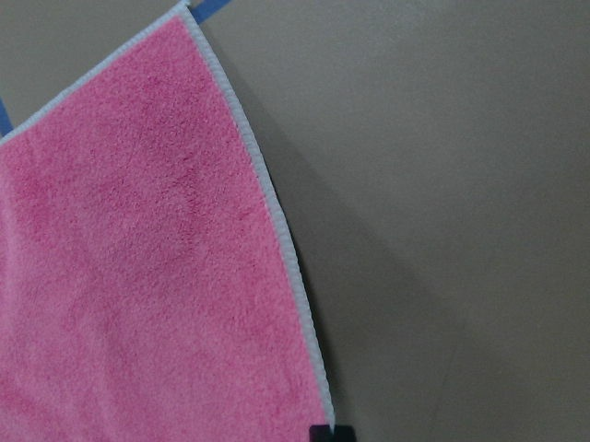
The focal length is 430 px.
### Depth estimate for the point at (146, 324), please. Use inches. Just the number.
9.1

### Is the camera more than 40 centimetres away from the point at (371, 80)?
No.

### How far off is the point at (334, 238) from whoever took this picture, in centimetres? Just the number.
21.0

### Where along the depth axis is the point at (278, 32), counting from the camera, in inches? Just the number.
8.8

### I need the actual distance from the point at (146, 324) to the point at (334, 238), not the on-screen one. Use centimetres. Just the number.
11.3

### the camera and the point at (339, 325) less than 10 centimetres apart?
No.

